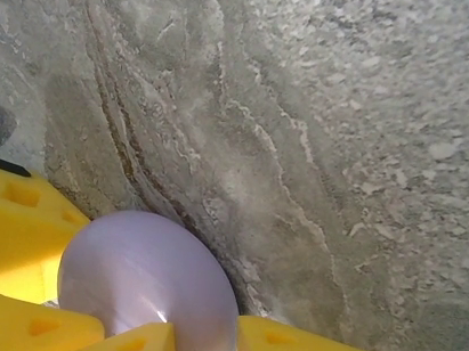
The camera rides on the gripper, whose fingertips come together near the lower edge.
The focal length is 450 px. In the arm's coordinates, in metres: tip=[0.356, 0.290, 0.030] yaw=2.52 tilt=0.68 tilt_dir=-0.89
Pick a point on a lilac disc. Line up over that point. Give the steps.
Lilac disc: at (134, 269)
Where the gripper would land: (206, 337)
Gap right in the image ≈ -0.017 m
Gap up in the image ≈ 0.013 m
Image right, in the arm's axes = (cos(yaw), sin(yaw)) = (cos(2.52), sin(2.52)) = (-0.813, 0.582)
Image up, in the arm's axes = (-sin(yaw), cos(yaw)) = (-0.582, -0.813)
Move = gap right * image right + gap up * image up = -0.017 * (-0.813, 0.582) + 0.013 * (-0.582, -0.813) = (0.006, -0.020) m
Target = tip + move = (0.356, 0.290) + (0.006, -0.020) = (0.362, 0.270) m
Length of the move = sqrt(0.006^2 + (-0.020)^2) = 0.021 m
Lined up already (within 0.02 m)? 0.021 >= 0.02, so no
